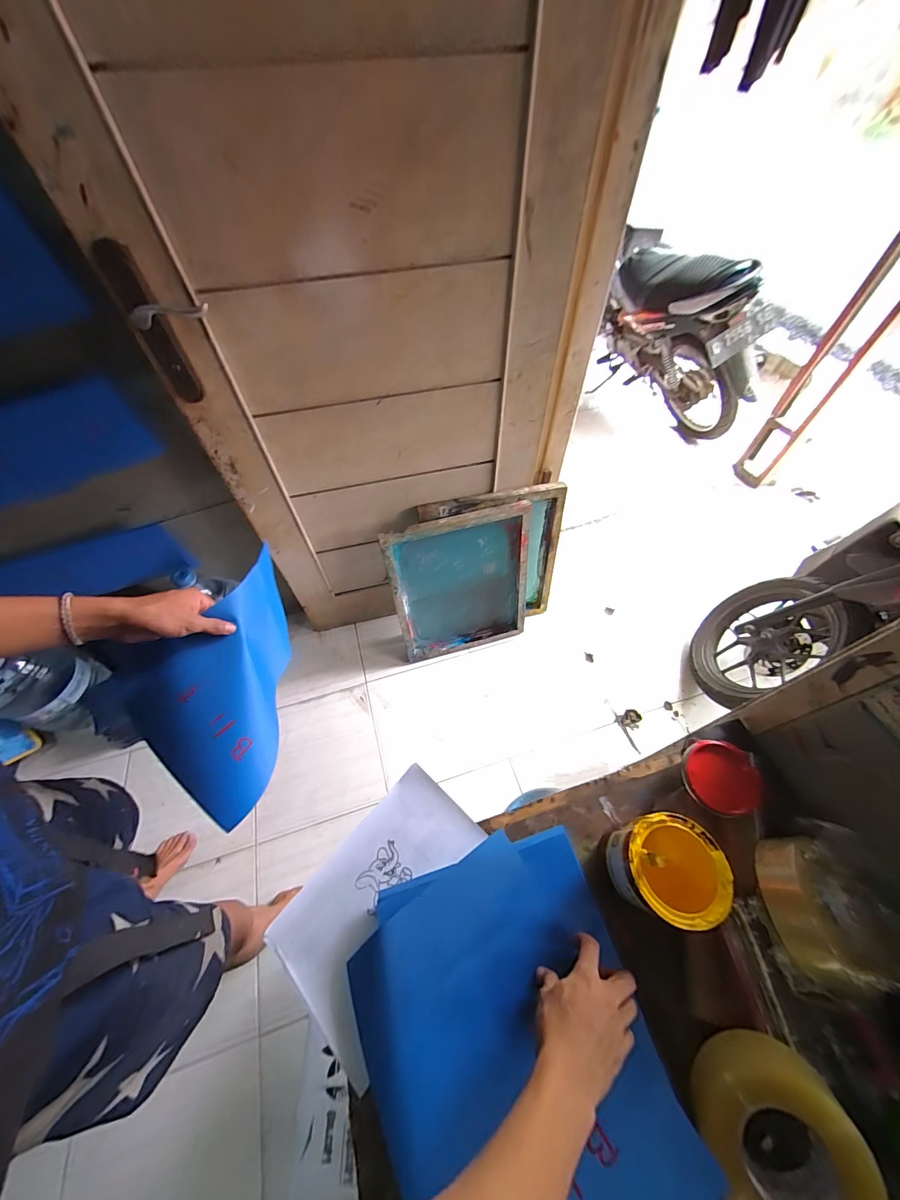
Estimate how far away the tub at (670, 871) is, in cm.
48.5
